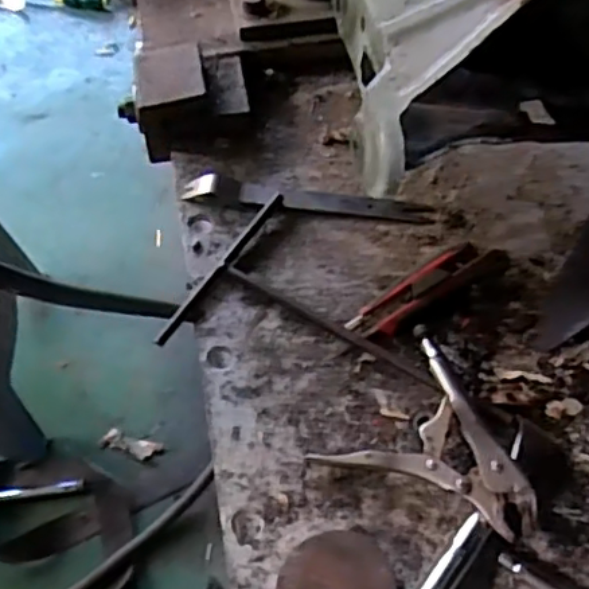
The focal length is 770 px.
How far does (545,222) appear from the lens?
2.430 feet

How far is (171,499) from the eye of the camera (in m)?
1.107

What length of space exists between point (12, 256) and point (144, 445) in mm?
366

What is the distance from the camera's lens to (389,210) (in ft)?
2.489

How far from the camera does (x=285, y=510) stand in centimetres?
57.8

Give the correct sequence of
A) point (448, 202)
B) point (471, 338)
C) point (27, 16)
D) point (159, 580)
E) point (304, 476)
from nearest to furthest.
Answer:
point (304, 476) < point (471, 338) < point (448, 202) < point (159, 580) < point (27, 16)

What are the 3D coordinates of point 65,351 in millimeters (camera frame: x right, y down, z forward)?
(-393, 98, 1301)

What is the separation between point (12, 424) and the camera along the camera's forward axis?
111.7 cm

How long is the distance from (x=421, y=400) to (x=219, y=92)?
0.374 meters

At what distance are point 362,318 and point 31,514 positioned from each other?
27.73 inches

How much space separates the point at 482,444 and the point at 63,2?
162.0 centimetres

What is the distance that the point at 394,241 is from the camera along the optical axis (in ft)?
2.381

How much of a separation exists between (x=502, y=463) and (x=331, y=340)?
0.580 ft

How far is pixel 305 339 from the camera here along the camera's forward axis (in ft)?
2.175

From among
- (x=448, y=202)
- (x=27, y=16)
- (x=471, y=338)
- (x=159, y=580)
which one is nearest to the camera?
(x=471, y=338)

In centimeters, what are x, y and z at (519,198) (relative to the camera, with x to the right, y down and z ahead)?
(21.8, -9.2, 76.1)

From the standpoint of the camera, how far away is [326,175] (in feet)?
2.549

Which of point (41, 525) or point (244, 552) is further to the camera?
point (41, 525)

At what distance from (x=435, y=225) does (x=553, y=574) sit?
0.332 meters

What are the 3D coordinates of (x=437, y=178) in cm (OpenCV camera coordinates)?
(14.1, -11.4, 77.4)

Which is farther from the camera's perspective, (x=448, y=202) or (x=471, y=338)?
(x=448, y=202)

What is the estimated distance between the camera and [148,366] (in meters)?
1.272

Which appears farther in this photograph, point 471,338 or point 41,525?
point 41,525
